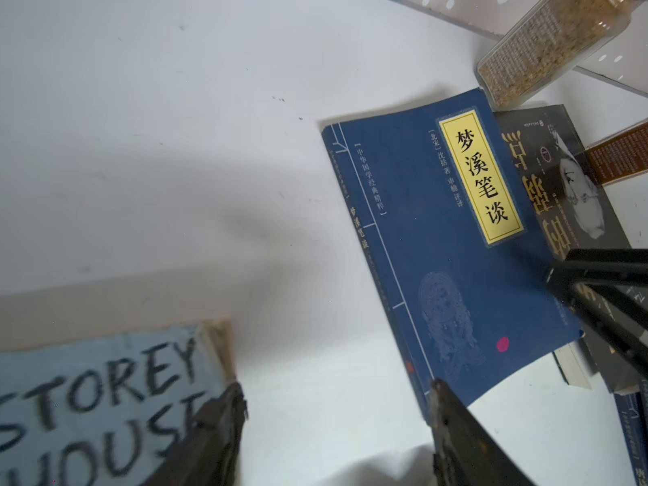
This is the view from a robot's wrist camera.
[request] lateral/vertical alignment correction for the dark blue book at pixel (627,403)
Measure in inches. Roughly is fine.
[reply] Right 10 in and down 5 in.
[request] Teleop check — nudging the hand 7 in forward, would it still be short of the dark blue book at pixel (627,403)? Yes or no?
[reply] No.
